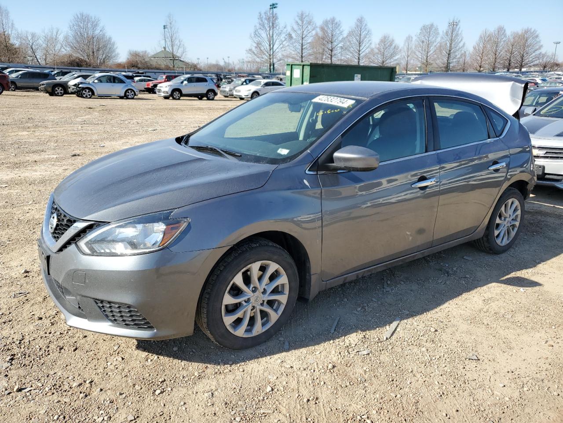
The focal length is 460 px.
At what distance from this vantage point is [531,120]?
323 inches

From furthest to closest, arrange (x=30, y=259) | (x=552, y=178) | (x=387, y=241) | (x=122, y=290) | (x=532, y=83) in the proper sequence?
1. (x=532, y=83)
2. (x=552, y=178)
3. (x=30, y=259)
4. (x=387, y=241)
5. (x=122, y=290)

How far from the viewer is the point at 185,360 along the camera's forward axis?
303cm

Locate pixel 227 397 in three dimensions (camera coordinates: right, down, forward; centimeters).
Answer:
(-32, 108, 270)

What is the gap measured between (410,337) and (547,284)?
1.81m

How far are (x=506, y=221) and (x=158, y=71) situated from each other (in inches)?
2519

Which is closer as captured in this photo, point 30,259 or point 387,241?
point 387,241

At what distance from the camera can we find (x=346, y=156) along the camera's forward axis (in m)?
3.16

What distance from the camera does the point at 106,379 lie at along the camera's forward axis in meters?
2.82

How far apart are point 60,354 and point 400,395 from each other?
2172 millimetres

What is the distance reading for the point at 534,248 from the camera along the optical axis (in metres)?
5.19

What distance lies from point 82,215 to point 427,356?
7.97 feet

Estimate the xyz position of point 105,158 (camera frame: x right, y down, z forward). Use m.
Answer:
(-1.50, -0.45, 3.97)

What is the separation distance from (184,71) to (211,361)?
75181 mm

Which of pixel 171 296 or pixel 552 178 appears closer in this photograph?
pixel 171 296

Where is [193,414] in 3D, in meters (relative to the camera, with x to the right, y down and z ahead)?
(-0.49, 1.12, 2.56)

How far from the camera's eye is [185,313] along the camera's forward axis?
2.80 metres

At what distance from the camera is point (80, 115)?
57.9 feet

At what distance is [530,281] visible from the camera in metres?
4.33

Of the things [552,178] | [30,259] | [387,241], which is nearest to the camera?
[387,241]

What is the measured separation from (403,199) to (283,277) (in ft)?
3.94

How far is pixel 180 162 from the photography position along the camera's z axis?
3.43 metres

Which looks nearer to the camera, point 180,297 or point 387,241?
point 180,297
